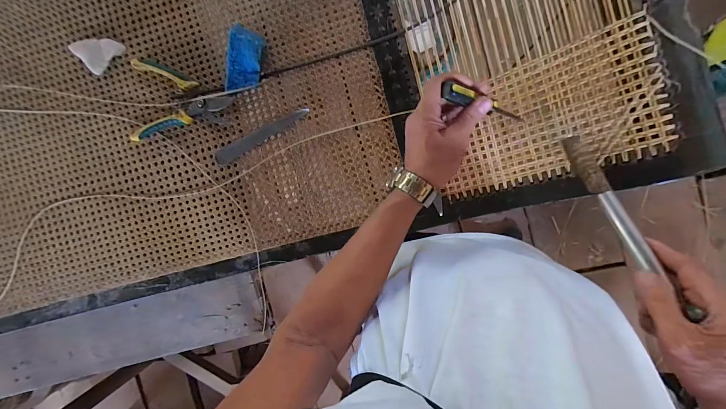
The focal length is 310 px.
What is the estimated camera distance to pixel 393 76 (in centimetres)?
53.4

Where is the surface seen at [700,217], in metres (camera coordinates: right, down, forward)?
(1.226, 0.048, 1.142)

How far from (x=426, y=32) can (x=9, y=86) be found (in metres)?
0.752

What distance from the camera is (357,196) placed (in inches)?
21.23

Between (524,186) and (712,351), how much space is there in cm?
26.9

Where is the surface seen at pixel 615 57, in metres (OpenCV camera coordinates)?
(0.317, -0.184, 0.394)

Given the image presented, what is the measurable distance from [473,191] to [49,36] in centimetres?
82.3

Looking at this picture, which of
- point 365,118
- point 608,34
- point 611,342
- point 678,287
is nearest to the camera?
point 611,342

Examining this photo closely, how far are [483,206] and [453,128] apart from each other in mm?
203

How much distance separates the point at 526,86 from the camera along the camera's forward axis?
454 mm

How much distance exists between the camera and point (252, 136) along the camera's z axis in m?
0.549

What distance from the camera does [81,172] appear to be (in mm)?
606

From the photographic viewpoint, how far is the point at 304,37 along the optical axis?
54.0 centimetres

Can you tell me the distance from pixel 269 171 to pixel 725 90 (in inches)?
56.94

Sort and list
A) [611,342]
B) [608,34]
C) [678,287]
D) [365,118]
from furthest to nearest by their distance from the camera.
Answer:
1. [365,118]
2. [608,34]
3. [678,287]
4. [611,342]

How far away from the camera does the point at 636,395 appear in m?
0.232

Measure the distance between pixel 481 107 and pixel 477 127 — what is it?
0.451 ft

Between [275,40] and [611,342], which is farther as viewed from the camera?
[275,40]

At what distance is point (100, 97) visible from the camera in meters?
0.561

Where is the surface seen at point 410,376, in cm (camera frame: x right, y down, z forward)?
(3.7, 13.5, 24.7)

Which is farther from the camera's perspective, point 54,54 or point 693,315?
point 54,54

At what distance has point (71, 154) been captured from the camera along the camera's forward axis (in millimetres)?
595
